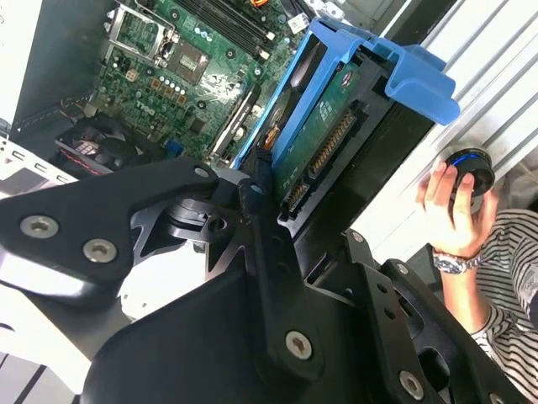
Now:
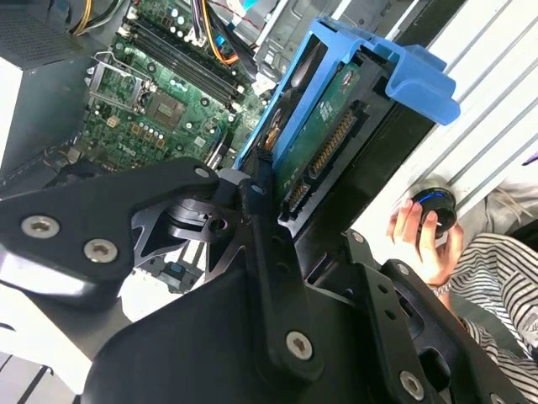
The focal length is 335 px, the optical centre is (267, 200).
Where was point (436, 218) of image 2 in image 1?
[473, 180]
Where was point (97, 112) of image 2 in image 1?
[115, 65]
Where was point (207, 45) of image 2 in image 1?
out of view
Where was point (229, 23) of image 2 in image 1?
out of view
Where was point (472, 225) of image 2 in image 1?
hidden
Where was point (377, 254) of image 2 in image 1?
[404, 225]
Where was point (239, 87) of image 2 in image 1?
[270, 34]
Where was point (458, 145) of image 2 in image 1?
[496, 102]
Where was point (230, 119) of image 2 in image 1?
[257, 73]
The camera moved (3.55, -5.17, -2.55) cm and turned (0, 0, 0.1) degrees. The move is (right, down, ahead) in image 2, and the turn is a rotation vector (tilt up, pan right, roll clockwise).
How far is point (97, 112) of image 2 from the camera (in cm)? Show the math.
Match in image 1: (115, 65)
Lens distortion: small
Without the rotation = (115, 65) rotated by (0, 0, -0.1) degrees = (115, 65)
Disparity in y = 65 - 112 = -47 px
Pixels from centre = 65 - 200 = -135 px
Depth = (focal length × move down - pixels from centre × move ahead) / disparity = (335 × (-5.17) - (-135) × (-2.55)) / (-47) = (-1731.95 - 344.25) / (-47) = -2076.2 / (-47) = 44.2 cm
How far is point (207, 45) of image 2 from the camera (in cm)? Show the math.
Match in image 1: out of view, so can't triangulate
Estimated depth ≈ 37.9 cm
